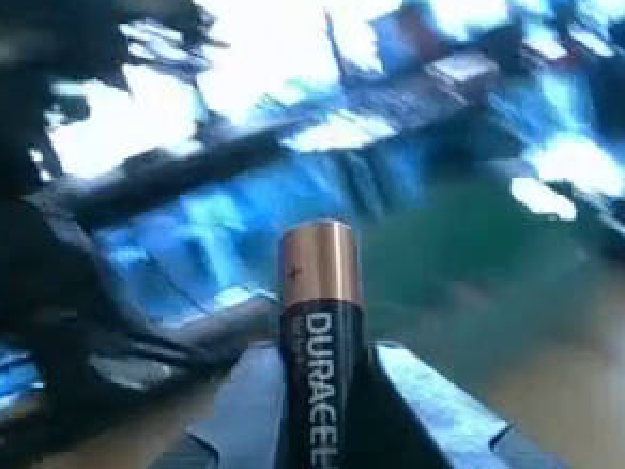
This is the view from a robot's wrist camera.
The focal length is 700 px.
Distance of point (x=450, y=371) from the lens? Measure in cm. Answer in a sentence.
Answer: Looking through the camera, point (x=450, y=371) is about 38.7 cm away.
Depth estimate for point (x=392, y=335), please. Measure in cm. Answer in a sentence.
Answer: The photo places point (x=392, y=335) at a depth of 36.5 cm.
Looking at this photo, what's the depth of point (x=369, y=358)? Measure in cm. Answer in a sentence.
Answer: The camera is separated from point (x=369, y=358) by 10.0 cm.
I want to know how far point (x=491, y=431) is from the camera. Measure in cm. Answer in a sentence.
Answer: The z-distance from the camera to point (x=491, y=431) is 7.6 cm.
